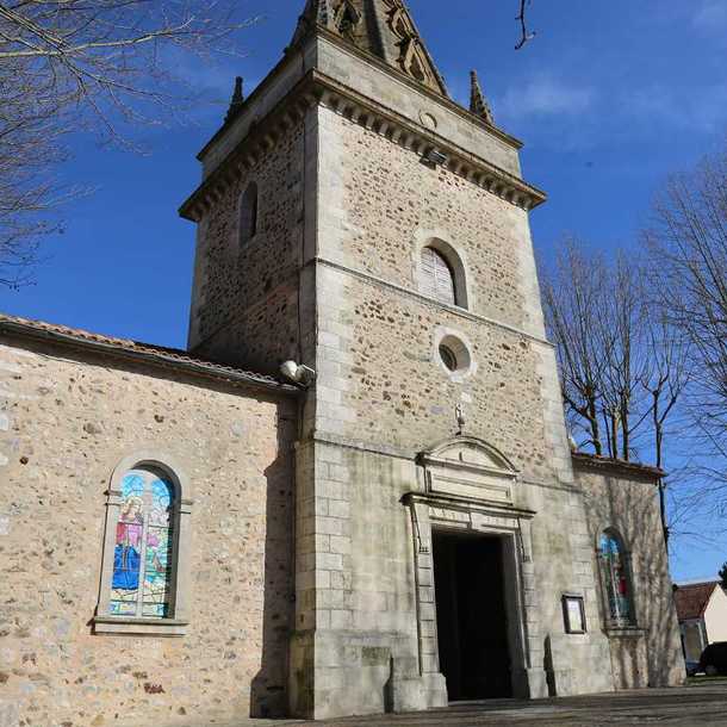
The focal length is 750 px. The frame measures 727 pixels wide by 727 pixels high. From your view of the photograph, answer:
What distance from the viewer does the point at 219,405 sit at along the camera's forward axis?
9.94 meters

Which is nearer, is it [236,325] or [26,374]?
[26,374]

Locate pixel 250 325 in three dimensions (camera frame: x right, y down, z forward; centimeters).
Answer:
(-190, -63, 1260)

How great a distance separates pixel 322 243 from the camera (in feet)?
37.8

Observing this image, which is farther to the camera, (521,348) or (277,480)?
(521,348)

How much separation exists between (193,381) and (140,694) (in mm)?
3742

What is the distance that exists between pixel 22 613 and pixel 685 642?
35.9 meters

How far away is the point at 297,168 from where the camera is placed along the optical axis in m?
12.6

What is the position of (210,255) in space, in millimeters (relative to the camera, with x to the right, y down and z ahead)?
(-3051, -2149, 14906)

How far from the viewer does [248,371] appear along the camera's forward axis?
1088 centimetres

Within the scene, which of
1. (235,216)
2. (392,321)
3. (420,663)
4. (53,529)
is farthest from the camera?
(235,216)

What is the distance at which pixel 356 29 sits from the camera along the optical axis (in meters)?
15.9

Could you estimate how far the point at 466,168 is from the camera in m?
14.5

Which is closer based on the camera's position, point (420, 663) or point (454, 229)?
point (420, 663)

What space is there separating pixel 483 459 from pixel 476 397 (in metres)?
1.09

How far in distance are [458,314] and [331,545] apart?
4995mm

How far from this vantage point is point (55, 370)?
28.5 ft

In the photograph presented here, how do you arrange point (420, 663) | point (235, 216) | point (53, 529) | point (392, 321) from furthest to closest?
point (235, 216)
point (392, 321)
point (420, 663)
point (53, 529)

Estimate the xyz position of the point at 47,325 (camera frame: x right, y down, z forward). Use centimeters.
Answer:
(-377, -45, 891)

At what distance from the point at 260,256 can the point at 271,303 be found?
1.27 meters

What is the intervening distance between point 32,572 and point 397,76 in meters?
10.6

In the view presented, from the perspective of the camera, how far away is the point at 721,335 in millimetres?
12391

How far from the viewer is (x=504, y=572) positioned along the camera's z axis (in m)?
11.7
